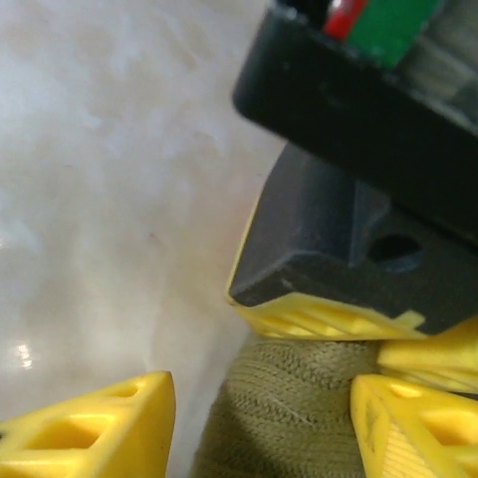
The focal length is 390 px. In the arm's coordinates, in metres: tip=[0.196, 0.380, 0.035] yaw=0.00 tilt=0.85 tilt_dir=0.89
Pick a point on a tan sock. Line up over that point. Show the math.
Tan sock: pixel (279, 422)
Spot straight below the gripper: (269, 391)
Error right in the picture ≈ -0.001 m
Error up in the picture ≈ -0.006 m
Picture right, in the arm's axes = (cos(yaw), sin(yaw)) = (cos(0.00), sin(0.00)) = (1.000, 0.000)
Picture up, in the arm's axes = (-sin(yaw), cos(yaw)) = (0.000, 1.000)
Move = error right * picture right + error up * picture up = -0.001 * (1.000, 0.000) + (-0.006) * (0.000, 1.000) = (-0.001, -0.006) m
New position = tip + move = (0.196, 0.380) + (-0.001, -0.006) = (0.195, 0.374) m
Distance to move = sqrt((-0.001)^2 + (-0.006)^2) = 0.006 m
Lined up before the move (within 0.02 m)? 0.006 < 0.02, so yes
